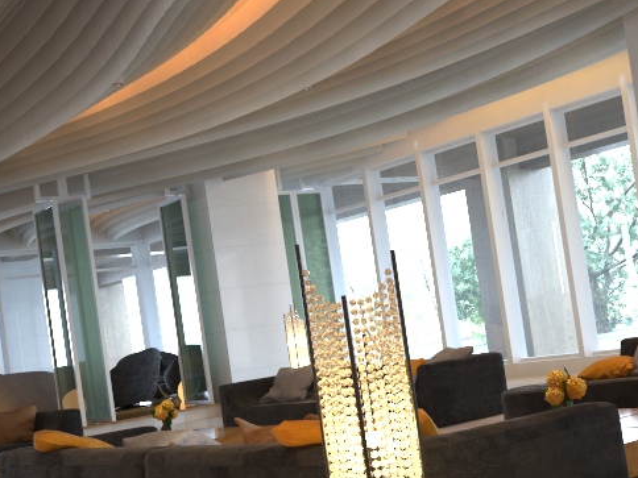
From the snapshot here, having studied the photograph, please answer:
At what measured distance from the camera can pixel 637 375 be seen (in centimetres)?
859

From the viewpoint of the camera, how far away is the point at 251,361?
1784cm

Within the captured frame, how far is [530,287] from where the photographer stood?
16.0 m

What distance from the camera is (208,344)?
18.1m

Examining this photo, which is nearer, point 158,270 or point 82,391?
point 82,391

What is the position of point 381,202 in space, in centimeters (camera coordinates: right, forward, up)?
(101, 1870, 59)

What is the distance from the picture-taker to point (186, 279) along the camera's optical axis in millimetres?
18146

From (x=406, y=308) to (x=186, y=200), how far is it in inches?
149

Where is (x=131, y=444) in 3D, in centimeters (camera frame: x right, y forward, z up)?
(-88, 563, -97)

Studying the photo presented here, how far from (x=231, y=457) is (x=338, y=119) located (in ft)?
35.3

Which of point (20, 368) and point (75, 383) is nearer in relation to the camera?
point (75, 383)

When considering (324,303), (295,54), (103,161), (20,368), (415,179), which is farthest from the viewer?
(20,368)

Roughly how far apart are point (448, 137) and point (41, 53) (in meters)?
7.20

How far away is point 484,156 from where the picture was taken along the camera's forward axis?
16371 millimetres

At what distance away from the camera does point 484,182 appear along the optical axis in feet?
53.6

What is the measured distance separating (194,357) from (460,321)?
4.11m

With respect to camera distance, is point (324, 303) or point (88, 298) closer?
point (324, 303)

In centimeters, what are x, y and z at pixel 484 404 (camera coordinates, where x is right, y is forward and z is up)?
(149, 1041, -150)

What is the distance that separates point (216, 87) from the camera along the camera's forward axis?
12922 mm

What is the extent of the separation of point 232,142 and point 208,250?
2471 mm

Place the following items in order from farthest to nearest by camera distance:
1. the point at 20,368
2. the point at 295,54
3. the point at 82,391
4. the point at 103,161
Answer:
the point at 20,368 > the point at 82,391 > the point at 103,161 > the point at 295,54

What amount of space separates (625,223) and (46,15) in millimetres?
7640

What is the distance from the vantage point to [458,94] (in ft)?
47.0
